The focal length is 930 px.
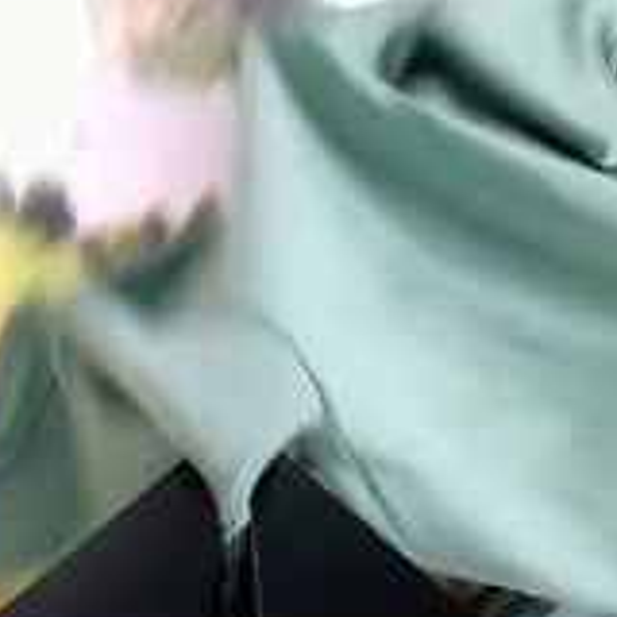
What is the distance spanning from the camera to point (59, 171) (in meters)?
0.363

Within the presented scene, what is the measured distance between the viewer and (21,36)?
353 mm

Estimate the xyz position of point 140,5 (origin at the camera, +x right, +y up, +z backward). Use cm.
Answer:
(-7.1, 12.8, -38.9)

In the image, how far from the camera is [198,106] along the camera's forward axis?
0.406 metres

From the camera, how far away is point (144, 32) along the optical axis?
39.0 cm

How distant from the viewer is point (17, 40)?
35.2 centimetres

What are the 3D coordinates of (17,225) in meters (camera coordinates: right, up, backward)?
(-0.112, 0.032, -0.351)

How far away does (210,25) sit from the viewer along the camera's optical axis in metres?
0.411

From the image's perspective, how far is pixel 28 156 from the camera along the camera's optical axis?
13.94 inches

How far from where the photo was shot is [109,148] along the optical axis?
378mm

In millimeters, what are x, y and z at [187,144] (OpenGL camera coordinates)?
(-53, 71, -402)

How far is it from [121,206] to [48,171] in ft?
0.114

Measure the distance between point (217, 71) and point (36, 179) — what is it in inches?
4.05

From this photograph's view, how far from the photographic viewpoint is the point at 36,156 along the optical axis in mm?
356
